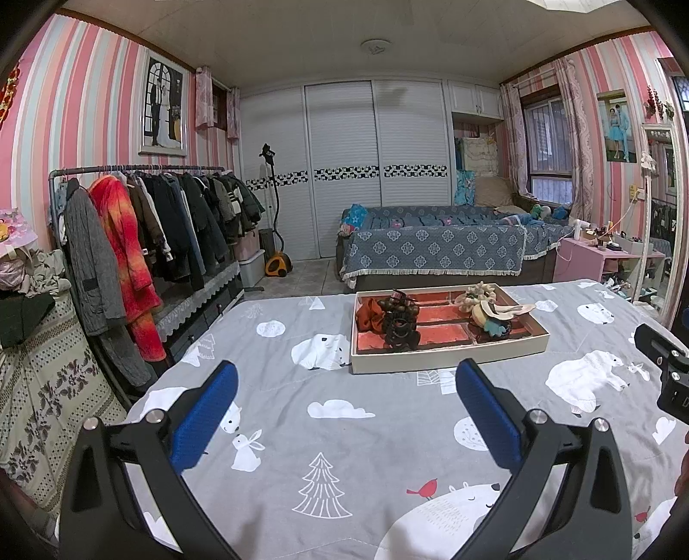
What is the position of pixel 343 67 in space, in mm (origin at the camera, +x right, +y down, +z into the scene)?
(-26, -2882, 2693)

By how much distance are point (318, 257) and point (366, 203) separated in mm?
1044

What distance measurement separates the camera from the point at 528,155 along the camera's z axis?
273.1 centimetres

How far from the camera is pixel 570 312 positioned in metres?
0.426

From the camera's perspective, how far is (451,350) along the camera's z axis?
35.2cm

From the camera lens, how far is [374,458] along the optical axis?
0.782 feet

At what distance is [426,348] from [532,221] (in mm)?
2674

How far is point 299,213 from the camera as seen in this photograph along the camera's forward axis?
3617 millimetres

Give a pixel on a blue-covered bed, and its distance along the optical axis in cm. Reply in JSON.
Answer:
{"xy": [439, 250], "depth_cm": 167.1}

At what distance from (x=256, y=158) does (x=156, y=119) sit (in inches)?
73.81

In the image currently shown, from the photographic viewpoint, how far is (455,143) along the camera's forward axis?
10.765 feet

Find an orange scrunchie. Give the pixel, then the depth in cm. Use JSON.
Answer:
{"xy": [369, 313], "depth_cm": 48.1}

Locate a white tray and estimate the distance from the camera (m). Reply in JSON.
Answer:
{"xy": [448, 359], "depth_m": 0.361}

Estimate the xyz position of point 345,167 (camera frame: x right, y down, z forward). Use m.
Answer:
(0.003, -1.576, 3.396)

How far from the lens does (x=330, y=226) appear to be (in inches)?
144.81

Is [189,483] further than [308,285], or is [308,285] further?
[308,285]

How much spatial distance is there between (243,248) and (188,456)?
2999mm

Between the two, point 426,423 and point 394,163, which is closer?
point 426,423

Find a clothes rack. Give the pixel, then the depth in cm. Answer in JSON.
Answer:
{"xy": [141, 224], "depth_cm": 107.4}

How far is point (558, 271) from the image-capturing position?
64.00 inches

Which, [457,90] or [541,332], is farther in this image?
[457,90]
